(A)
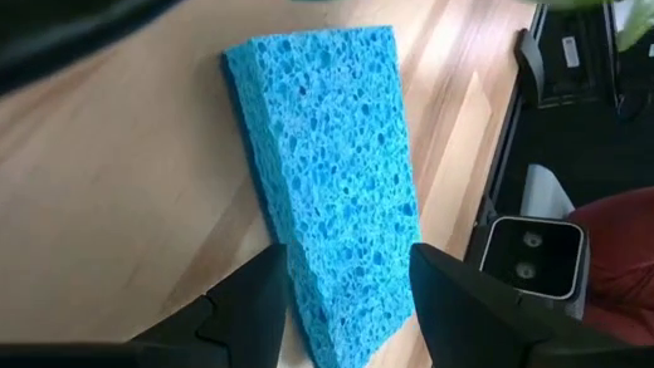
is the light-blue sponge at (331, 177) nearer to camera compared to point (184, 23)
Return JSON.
{"answer": false}

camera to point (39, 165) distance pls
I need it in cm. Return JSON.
{"answer_cm": 7.4}

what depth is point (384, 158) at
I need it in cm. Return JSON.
{"answer_cm": 13.6}

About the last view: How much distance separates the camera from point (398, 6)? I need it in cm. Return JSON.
{"answer_cm": 17.5}

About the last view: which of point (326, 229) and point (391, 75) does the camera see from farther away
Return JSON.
{"answer": "point (391, 75)"}

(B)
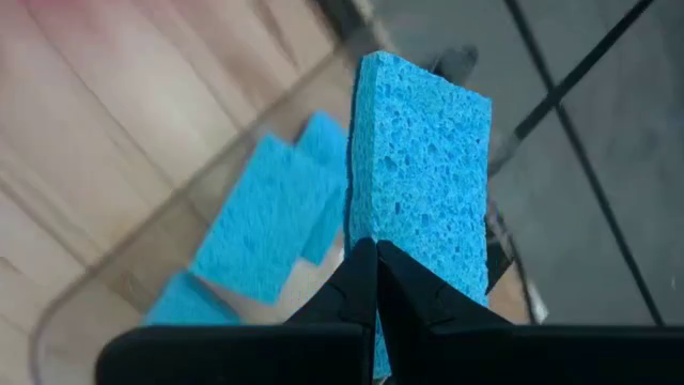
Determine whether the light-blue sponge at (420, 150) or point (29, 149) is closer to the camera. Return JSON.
{"answer": "light-blue sponge at (420, 150)"}

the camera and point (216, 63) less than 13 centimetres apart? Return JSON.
{"answer": false}

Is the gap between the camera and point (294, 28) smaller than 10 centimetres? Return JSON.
{"answer": false}

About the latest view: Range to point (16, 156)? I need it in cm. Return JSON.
{"answer_cm": 22.1}

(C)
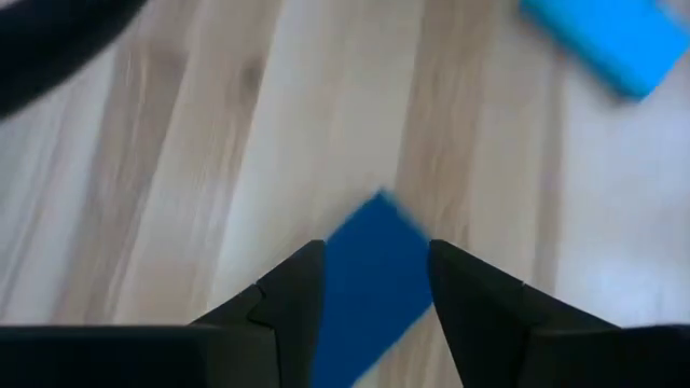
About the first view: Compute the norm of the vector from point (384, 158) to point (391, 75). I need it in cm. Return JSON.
{"answer_cm": 2.8}

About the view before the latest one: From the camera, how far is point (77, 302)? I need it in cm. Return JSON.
{"answer_cm": 23.4}

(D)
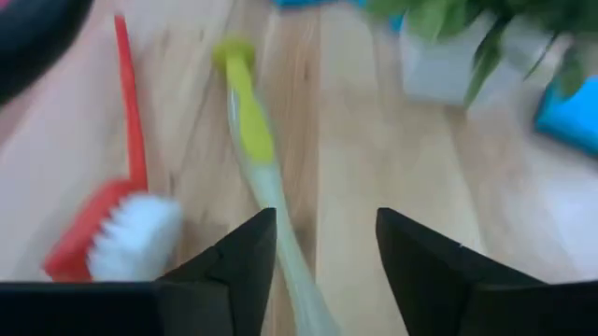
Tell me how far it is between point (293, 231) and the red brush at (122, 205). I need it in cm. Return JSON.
{"answer_cm": 7.6}

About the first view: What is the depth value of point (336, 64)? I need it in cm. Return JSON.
{"answer_cm": 11.7}

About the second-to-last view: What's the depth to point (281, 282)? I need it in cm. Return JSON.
{"answer_cm": 7.5}

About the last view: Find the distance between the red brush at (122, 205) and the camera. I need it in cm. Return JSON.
{"answer_cm": 11.8}

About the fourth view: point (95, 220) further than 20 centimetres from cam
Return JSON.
{"answer": false}

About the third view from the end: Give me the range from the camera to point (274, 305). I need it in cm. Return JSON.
{"answer_cm": 28.8}

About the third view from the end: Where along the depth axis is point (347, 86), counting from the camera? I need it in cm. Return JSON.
{"answer_cm": 31.0}

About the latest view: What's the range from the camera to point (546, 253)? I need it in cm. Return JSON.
{"answer_cm": 15.7}

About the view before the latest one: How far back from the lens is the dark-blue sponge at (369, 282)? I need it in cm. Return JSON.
{"answer_cm": 18.8}

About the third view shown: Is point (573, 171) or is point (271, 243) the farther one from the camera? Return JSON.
{"answer": "point (573, 171)"}

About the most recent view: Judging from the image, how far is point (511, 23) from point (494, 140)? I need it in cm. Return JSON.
{"answer_cm": 8.8}

